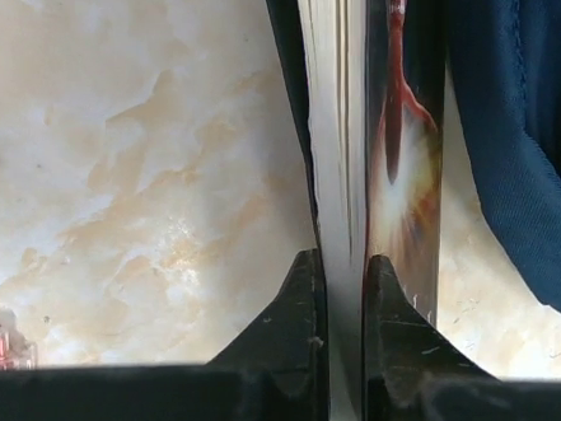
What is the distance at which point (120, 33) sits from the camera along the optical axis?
0.640ft

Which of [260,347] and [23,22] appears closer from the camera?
[260,347]

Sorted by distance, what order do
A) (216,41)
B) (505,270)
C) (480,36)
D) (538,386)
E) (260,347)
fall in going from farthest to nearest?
1. (505,270)
2. (216,41)
3. (480,36)
4. (260,347)
5. (538,386)

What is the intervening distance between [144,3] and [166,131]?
45 mm

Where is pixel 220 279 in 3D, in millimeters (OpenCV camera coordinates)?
(-24, 28, 234)

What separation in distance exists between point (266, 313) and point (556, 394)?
73 millimetres

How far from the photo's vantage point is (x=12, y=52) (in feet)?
0.62

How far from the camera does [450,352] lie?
8.0 cm

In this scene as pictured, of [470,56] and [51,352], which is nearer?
[470,56]

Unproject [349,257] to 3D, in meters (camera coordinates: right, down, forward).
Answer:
(0.014, 0.009, 0.111)

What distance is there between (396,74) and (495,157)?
2.10 inches

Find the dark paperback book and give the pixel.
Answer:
(398,84)

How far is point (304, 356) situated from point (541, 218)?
143 millimetres

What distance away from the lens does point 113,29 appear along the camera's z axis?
0.19 metres

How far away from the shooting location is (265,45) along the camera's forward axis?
20.9cm

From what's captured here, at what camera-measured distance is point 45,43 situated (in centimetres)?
19.1

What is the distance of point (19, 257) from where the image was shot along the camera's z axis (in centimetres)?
21.0

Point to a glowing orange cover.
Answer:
[401,148]

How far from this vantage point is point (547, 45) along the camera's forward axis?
0.16 meters
